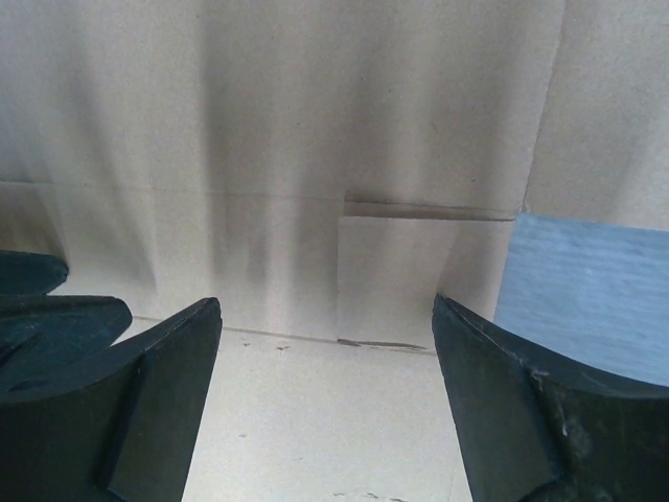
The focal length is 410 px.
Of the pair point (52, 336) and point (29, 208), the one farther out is point (29, 208).
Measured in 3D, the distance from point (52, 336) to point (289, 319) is 8.3 centimeters.
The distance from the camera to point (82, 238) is 17.4 centimeters.
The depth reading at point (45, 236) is 17.7 centimeters.
